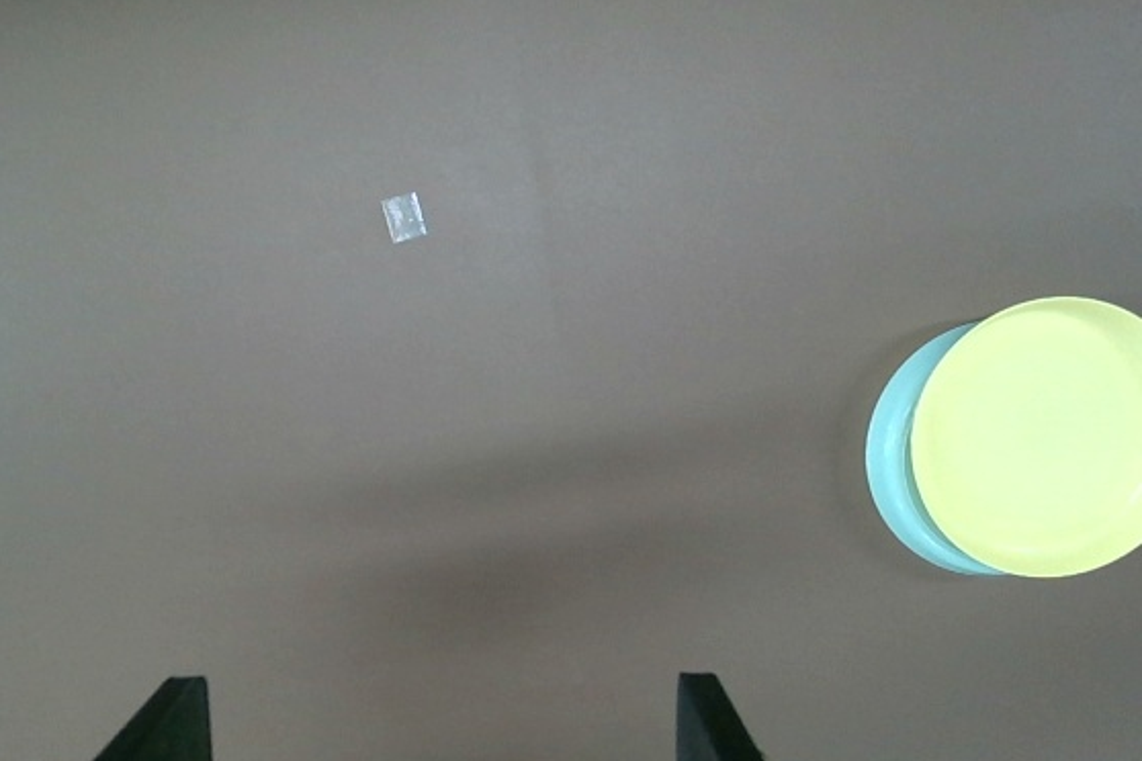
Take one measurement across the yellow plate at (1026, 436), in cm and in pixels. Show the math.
True span: about 17.0 cm
Edges: (1026, 303), (1026, 573)
Apparent span = 573 - 303 = 270 px
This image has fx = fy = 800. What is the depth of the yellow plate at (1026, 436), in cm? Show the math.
Depth = focal length * true span / apparent span = 800 * 17.0 / 270 = 50.4 cm
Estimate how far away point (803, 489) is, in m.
0.552
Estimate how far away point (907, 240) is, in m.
0.526
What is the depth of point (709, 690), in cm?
13.9
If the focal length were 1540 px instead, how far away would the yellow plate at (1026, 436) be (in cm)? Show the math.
Depth = focal length * true span / apparent span = 1540 * 17.0 / 270 = 97.0 cm
